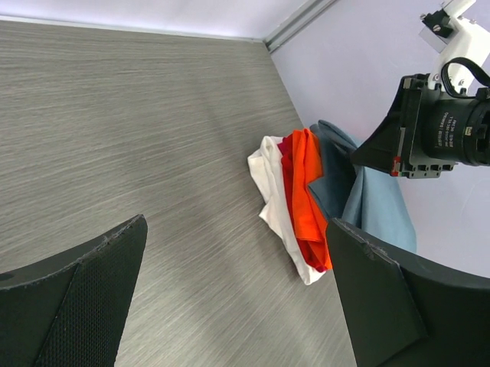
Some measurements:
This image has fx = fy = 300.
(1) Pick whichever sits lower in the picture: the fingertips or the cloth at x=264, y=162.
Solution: the fingertips
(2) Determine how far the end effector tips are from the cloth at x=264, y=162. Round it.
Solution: approx 32 cm
